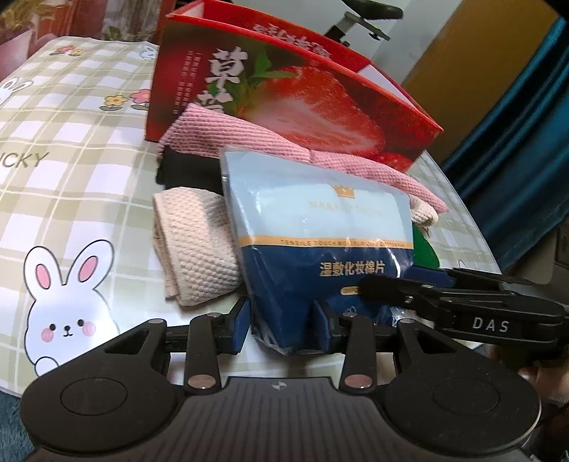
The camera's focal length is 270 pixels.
As seen in the photo, which lies farther from the camera: the spot at pixel (x=437, y=94) or the spot at pixel (x=379, y=243)? the spot at pixel (x=437, y=94)
Using depth, how far is the spot at pixel (x=447, y=145) from the spot at pixel (x=357, y=289)? No need to be exact. approx. 891 millimeters
Determine the distance from the spot at pixel (x=437, y=94) to the spot at pixel (x=90, y=140). No need to be exact. approx. 900 millimeters
How far is the spot at pixel (x=90, y=140) from where the picture was taken? No need to be exact. approx. 197 millimeters
